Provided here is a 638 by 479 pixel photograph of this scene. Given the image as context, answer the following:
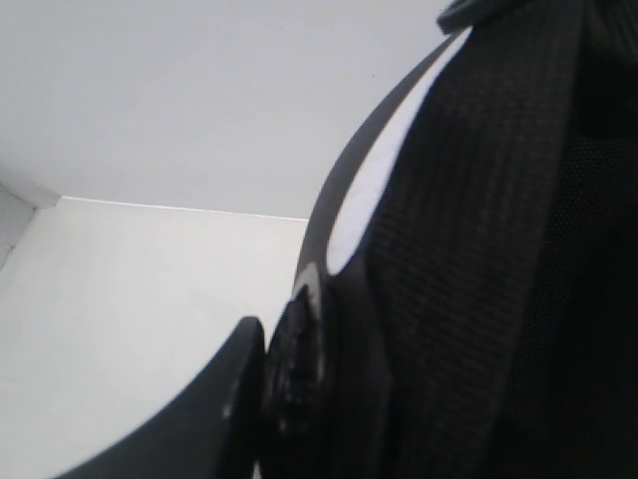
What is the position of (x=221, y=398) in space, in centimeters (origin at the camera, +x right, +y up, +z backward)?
(-1.6, -2.9, -8.0)

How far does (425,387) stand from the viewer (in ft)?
0.241

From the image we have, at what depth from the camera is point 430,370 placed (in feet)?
0.243

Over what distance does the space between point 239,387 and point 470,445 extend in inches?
1.51

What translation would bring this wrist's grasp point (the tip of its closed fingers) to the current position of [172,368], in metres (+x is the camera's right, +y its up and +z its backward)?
(-0.290, -0.268, -0.874)

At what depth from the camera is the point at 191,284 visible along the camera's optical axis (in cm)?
102.5

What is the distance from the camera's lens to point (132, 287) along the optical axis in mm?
1089

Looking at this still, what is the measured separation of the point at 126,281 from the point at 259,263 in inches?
13.30

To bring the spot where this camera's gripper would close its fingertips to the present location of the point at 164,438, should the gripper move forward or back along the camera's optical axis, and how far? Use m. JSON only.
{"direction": "back", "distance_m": 0.051}

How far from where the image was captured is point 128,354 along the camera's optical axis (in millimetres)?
1045

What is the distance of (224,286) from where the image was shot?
0.994 meters

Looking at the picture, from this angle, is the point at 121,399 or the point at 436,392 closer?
the point at 436,392

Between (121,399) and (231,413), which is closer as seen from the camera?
(231,413)

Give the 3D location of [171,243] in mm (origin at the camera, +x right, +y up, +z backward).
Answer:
(-317, -53, -1074)

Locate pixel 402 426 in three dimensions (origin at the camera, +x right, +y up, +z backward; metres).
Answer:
(0.012, -0.030, -0.072)

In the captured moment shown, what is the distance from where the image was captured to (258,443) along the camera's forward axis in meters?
0.091

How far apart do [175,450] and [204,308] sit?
3.182ft

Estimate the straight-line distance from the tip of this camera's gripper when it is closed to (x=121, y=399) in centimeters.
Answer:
104.5

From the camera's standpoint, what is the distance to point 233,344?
0.326 ft

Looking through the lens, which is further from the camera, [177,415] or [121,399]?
[121,399]

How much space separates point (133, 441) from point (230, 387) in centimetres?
1.8

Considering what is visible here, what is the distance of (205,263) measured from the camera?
1024 mm

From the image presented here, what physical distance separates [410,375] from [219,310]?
951 millimetres
